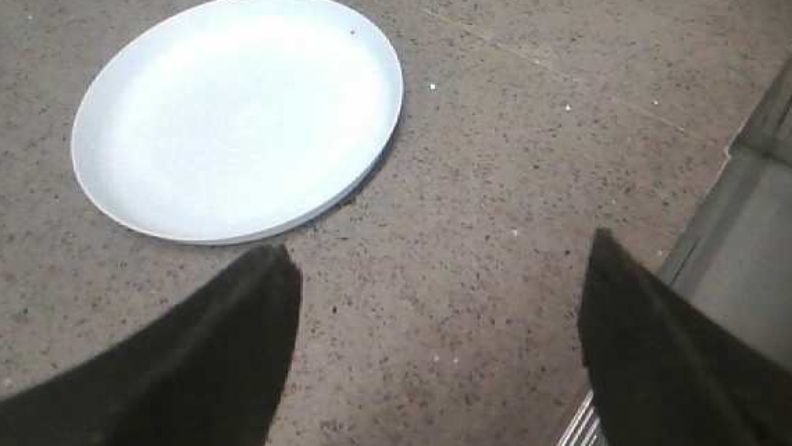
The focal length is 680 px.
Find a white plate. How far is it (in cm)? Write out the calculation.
Position in the image: (242, 114)
Edge pixels: (72, 160), (402, 78)
Span in the image = sqrt((402 - 72)**2 + (160 - 78)**2) = 340 px
Physical span ~ 18.2 cm
Distance from the camera = focal length * physical span / span in the image = 680 * 18.2 / 340 = 36.4 cm
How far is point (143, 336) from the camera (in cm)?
8.3
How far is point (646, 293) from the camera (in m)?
0.10
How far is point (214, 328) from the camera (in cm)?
8.7
